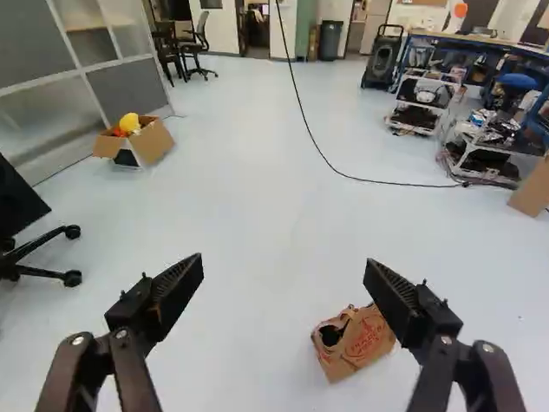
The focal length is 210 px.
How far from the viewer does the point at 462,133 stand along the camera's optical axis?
6.051 ft

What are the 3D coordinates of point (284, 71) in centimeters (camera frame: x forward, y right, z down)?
(524.9, 23.5, -334.4)

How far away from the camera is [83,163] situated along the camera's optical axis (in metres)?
1.935

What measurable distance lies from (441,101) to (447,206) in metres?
1.418

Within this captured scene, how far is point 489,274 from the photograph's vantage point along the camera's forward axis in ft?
3.508

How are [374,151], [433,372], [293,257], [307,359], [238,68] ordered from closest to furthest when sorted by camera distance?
[433,372]
[307,359]
[293,257]
[374,151]
[238,68]

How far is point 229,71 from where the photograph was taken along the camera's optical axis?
5.151 m

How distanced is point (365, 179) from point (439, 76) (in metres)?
1.748

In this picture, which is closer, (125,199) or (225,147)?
(125,199)

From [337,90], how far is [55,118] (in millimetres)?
4000

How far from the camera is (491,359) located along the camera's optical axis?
0.276ft

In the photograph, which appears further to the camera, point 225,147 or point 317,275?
point 225,147

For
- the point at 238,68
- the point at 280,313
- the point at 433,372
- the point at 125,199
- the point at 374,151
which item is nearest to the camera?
the point at 433,372

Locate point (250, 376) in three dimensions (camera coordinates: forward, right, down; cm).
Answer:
(76.4, -9.5, 65.7)

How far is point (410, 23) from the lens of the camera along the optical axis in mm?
5336

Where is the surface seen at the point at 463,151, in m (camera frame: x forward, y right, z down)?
(1.832, 1.744, -0.506)

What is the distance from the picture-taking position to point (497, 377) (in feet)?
0.251

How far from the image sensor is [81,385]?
8.6cm

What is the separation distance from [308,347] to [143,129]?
181.3cm

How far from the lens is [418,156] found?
2.070m

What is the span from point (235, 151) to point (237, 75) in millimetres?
3710

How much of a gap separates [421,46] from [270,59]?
452.1 centimetres

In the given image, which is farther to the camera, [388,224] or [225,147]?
[225,147]
